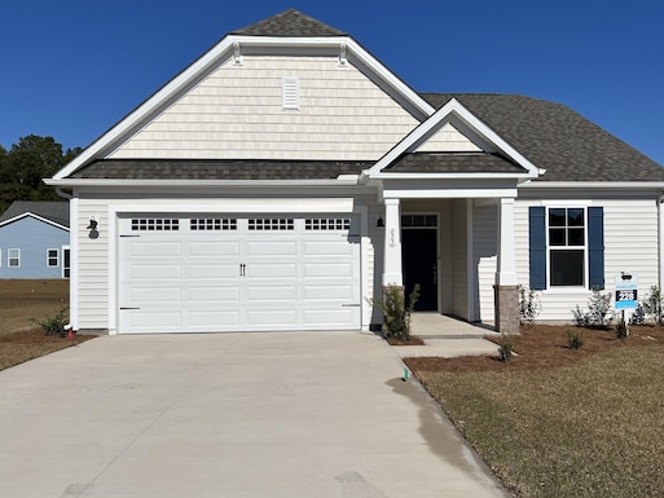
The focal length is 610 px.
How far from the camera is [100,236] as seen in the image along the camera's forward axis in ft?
43.3

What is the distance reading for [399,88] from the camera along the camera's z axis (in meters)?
13.9

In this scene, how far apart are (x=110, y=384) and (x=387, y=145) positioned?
8317 mm

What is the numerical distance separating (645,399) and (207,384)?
5417 millimetres

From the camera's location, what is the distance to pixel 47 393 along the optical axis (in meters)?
7.77

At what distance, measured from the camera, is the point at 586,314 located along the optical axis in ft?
46.6

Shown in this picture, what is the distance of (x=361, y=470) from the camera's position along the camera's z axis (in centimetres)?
487

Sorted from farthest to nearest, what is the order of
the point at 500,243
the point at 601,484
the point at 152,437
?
1. the point at 500,243
2. the point at 152,437
3. the point at 601,484

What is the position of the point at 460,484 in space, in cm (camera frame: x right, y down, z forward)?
(96, 176, 452)

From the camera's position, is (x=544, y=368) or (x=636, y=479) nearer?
(x=636, y=479)

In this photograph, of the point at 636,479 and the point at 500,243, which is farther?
the point at 500,243

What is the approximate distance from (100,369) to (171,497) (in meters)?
5.48

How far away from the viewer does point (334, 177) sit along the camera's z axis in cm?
1327

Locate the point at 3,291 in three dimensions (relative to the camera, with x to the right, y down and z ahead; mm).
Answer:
(-17411, 2263, 33044)

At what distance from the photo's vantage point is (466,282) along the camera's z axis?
45.6ft

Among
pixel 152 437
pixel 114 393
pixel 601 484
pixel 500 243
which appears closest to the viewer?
pixel 601 484

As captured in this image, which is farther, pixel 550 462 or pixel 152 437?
pixel 152 437

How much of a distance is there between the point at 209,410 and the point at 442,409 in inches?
101

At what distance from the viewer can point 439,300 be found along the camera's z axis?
1505 centimetres

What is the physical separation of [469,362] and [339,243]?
16.3 ft

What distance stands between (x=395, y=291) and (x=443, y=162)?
275cm

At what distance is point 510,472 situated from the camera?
463cm

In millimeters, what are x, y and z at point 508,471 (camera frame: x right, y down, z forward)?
(1363, 1722, 4670)
